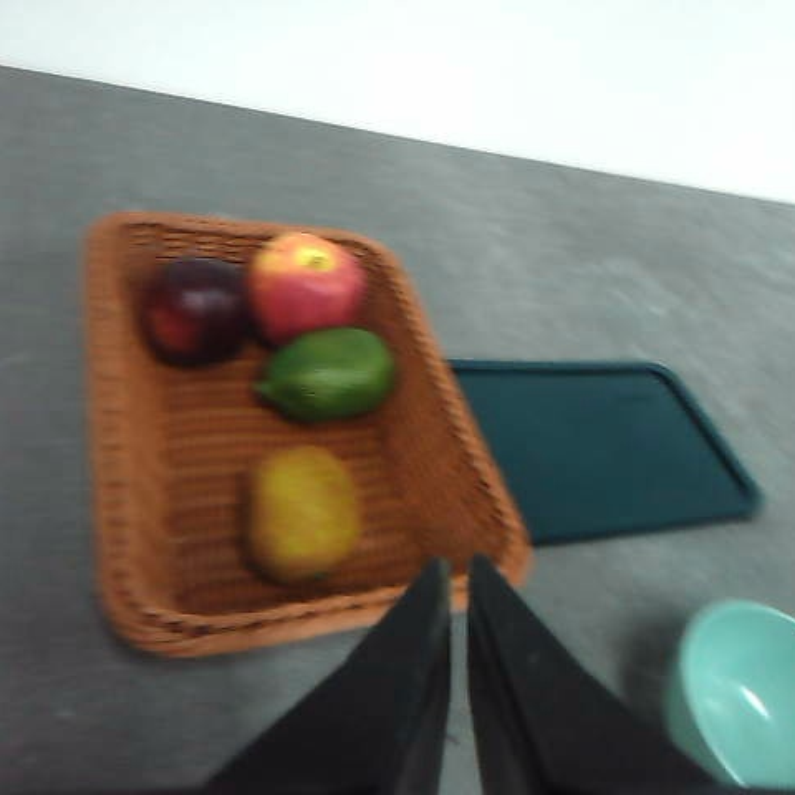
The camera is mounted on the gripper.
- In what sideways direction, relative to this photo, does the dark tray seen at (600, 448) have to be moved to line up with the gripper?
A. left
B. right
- A
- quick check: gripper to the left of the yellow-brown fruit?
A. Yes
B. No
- B
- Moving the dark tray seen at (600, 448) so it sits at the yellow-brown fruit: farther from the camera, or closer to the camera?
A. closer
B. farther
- A
